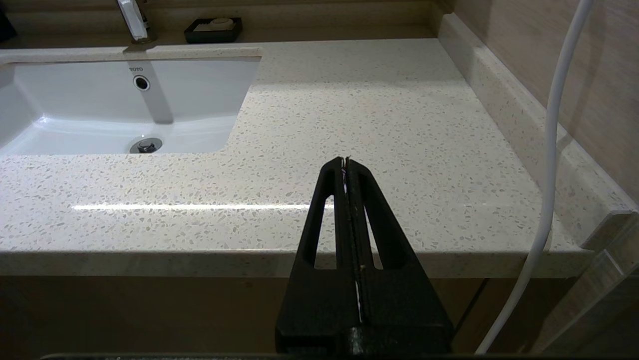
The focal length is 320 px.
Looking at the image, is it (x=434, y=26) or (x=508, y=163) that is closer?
(x=508, y=163)

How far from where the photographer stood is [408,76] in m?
0.434

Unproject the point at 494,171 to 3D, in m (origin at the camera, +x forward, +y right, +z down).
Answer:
(0.285, 0.154, -0.008)

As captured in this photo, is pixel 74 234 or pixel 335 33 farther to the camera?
pixel 335 33

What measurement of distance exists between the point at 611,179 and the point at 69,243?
405 millimetres

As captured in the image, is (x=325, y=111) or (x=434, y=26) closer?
(x=325, y=111)

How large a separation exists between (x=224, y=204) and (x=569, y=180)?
0.888 feet

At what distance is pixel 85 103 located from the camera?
2.036ft

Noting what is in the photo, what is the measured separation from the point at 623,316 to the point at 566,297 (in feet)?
0.109

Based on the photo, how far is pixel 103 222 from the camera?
269 millimetres

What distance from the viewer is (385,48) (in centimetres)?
51.3

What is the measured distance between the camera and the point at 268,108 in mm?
395

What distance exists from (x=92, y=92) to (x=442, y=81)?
62.4 centimetres

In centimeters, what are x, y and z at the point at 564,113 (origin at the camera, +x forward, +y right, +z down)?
(26.2, 20.0, -5.5)

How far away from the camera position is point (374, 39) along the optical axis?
0.546 meters

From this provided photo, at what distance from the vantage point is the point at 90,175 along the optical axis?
1.037 ft

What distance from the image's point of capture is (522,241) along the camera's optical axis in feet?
0.762
